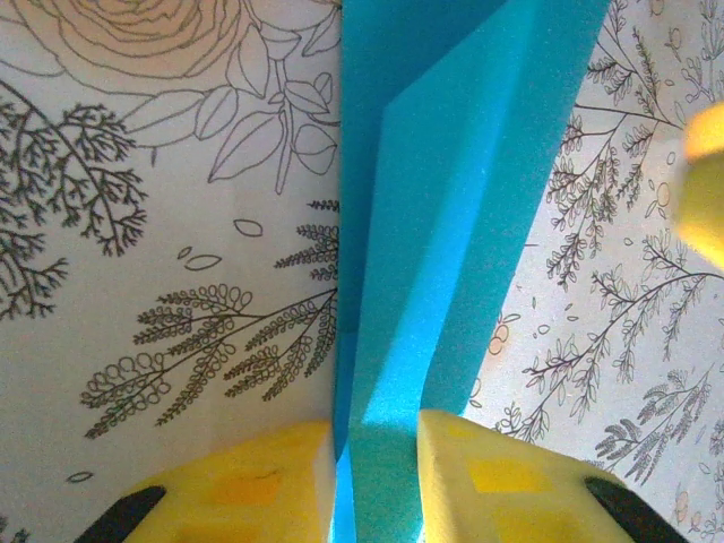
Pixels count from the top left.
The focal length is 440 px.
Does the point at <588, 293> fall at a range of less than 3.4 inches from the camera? No
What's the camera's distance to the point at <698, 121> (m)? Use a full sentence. The estimated depth of the point at <698, 121> from the camera is 0.141 meters.
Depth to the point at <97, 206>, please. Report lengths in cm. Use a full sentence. In camera coordinates, the point at <97, 206> has a depth of 6.9 centimeters.
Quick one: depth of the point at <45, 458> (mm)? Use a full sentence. The point at <45, 458> is at a depth of 68 millimeters.
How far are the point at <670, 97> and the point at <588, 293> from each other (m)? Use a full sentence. The distance from the point at <670, 97> to the point at <588, 293> is 0.081 meters.
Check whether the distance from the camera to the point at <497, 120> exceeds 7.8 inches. No
